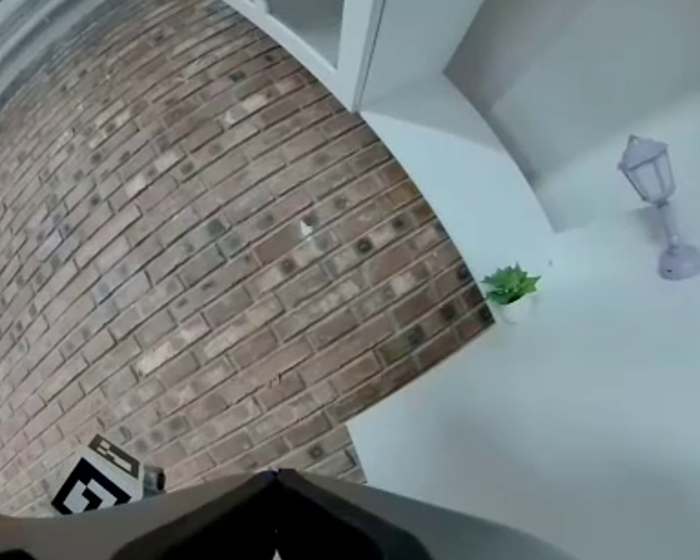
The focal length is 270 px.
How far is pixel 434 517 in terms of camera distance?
6.4 centimetres

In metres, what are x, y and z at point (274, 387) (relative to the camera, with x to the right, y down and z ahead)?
(-0.167, 0.244, 0.579)

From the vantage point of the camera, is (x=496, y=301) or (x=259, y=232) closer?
(x=496, y=301)

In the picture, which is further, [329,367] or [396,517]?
[329,367]

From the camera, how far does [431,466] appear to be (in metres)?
0.28

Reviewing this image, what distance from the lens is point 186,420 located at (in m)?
0.53

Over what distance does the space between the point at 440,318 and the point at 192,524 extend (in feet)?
2.19

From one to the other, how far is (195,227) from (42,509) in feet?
3.81

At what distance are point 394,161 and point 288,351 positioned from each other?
522 millimetres

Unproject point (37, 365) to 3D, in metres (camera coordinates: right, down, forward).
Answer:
(-0.894, 0.210, 0.451)

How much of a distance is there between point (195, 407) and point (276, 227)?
0.47m

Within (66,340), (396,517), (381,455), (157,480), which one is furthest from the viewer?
(66,340)

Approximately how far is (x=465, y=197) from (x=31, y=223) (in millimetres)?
1153

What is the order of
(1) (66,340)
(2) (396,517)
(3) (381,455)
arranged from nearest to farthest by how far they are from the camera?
(2) (396,517), (3) (381,455), (1) (66,340)

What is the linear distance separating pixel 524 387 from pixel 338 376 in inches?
15.31

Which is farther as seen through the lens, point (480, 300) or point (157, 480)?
point (480, 300)

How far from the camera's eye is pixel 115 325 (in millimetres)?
523

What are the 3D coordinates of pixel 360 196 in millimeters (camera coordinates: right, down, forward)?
(27, -197, 665)

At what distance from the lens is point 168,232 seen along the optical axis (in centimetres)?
57.7

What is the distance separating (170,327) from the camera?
0.55m

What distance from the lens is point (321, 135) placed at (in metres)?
0.67

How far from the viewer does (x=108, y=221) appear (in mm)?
550

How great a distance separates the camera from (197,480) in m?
0.51
